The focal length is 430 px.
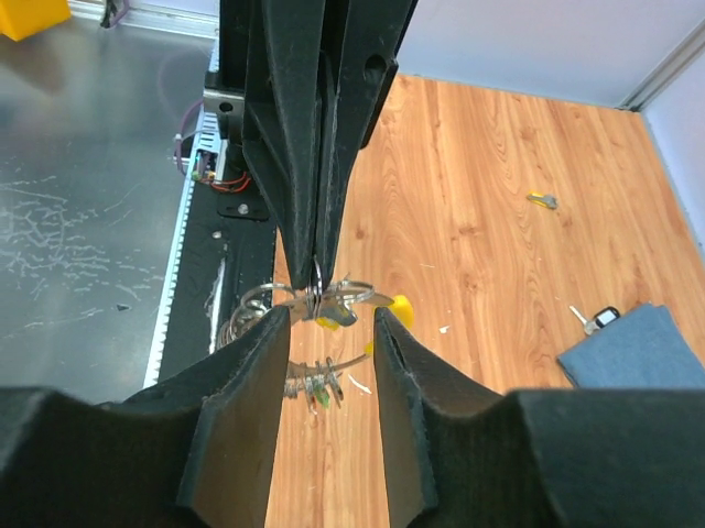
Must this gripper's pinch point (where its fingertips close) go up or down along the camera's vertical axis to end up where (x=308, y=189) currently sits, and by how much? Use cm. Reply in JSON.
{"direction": "up", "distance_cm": 4.5}

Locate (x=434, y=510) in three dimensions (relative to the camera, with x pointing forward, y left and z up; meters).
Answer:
(0.061, -0.012, -0.036)

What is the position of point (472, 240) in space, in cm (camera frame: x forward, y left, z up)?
(64.4, -18.5, 3.2)

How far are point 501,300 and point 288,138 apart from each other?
52.8 centimetres

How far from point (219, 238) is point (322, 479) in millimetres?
318

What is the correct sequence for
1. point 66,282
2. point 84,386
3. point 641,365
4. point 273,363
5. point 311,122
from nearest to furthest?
point 273,363 → point 311,122 → point 84,386 → point 66,282 → point 641,365

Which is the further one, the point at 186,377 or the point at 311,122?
the point at 311,122

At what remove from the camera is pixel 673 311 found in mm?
657

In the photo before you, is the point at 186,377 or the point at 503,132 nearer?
the point at 186,377

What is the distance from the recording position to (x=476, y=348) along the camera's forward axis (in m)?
0.566

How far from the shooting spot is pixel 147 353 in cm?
48.2

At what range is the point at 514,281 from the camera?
62.6 centimetres

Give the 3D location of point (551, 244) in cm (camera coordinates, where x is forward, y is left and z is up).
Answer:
(67.1, -31.8, 2.6)

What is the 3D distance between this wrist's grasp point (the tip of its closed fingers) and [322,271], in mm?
19

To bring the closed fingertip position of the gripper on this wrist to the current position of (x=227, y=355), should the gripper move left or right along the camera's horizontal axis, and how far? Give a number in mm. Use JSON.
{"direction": "left", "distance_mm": 21}

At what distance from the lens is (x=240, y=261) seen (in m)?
0.555

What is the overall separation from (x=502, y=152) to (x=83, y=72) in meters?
0.684

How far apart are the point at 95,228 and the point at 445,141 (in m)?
0.544

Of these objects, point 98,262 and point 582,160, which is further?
point 582,160

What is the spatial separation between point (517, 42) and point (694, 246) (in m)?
0.478

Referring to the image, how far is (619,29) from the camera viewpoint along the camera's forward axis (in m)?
0.764

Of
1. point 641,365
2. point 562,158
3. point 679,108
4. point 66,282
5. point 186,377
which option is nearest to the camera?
point 186,377

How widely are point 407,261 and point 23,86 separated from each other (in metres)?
0.604

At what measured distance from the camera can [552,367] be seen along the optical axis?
0.575m

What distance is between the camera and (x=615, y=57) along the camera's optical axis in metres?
0.816

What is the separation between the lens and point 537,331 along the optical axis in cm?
59.5

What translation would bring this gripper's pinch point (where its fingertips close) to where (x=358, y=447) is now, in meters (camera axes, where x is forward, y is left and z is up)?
(0.334, -0.017, -0.191)
